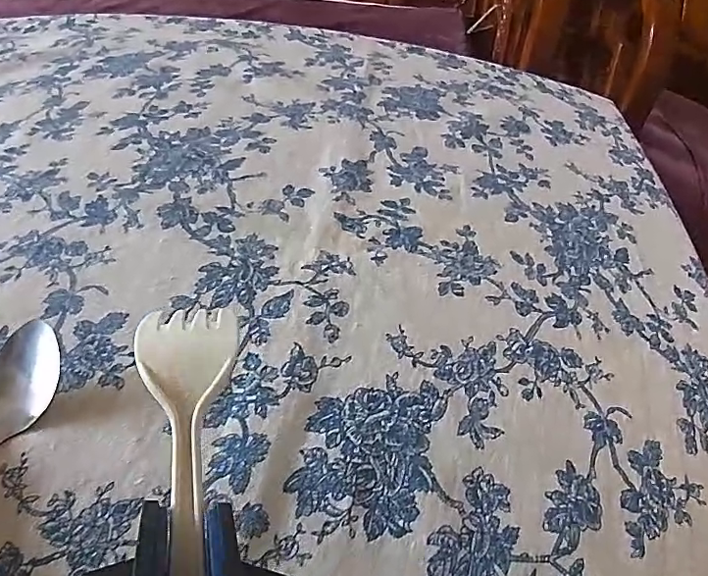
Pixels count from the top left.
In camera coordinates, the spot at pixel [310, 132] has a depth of 37.6 centimetres.
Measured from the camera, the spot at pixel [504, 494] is 19.9 centimetres away.
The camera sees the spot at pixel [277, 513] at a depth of 17.9 centimetres.
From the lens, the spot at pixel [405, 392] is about 22.7 centimetres away.
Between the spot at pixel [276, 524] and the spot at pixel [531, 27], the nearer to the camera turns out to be the spot at pixel [276, 524].
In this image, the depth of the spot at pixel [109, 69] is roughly 43.4 centimetres.
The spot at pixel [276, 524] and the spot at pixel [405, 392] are 7.4 centimetres apart.
